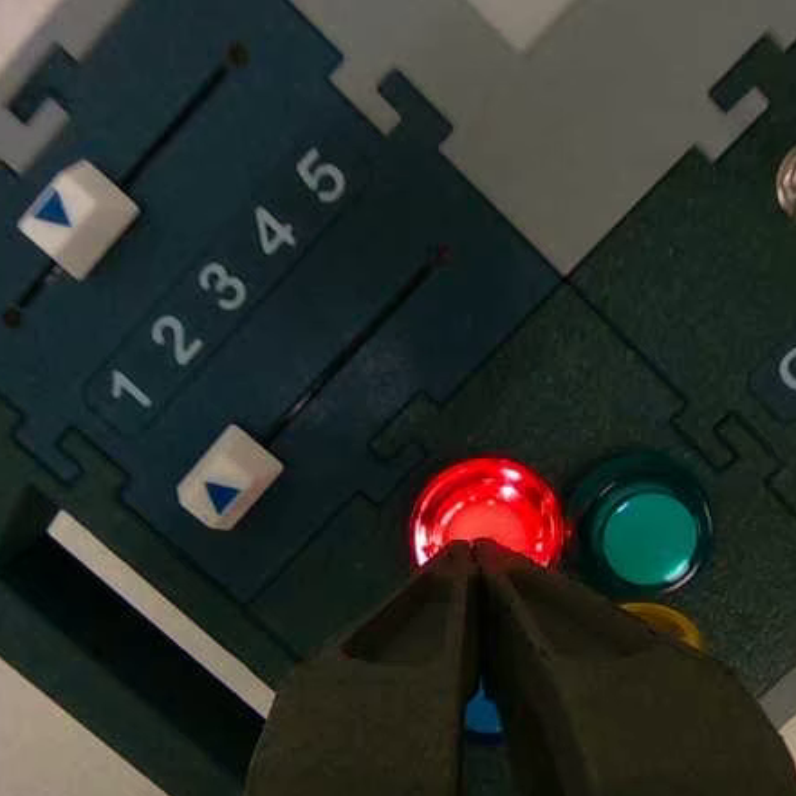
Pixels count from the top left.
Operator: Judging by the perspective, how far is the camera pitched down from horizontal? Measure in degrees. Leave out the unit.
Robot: 82
